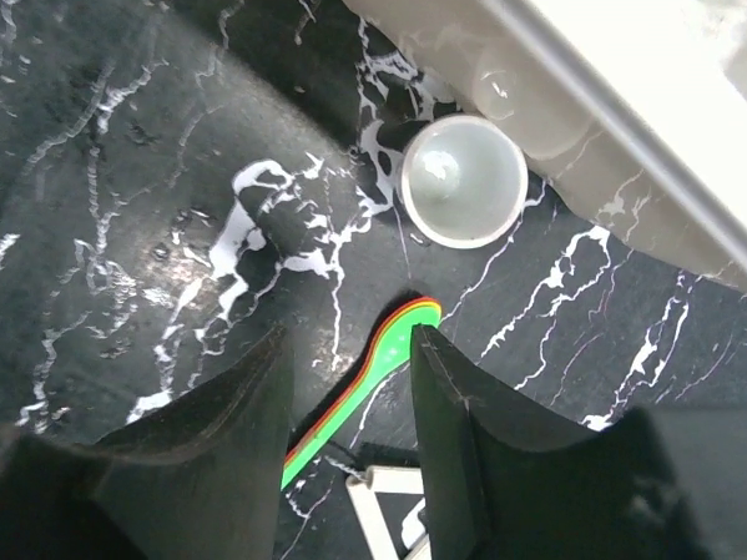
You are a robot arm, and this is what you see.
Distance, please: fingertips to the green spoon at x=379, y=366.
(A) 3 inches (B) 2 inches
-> A
